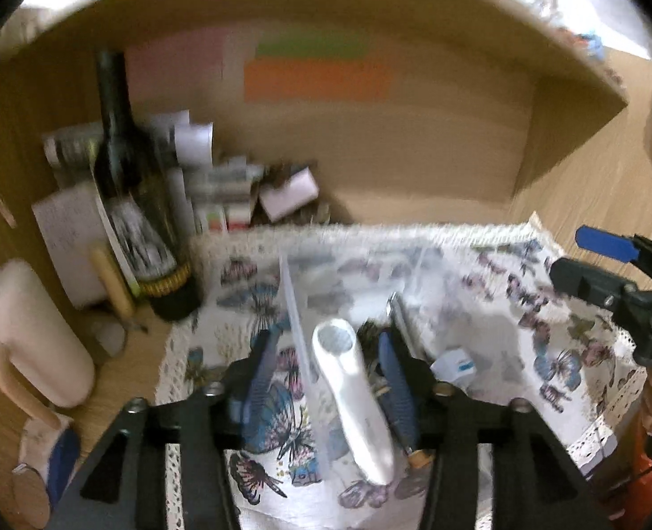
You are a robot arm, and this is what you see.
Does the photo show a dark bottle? yep
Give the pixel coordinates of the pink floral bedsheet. no pink floral bedsheet in this image
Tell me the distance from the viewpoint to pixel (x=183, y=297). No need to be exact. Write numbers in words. twenty-seven centimetres
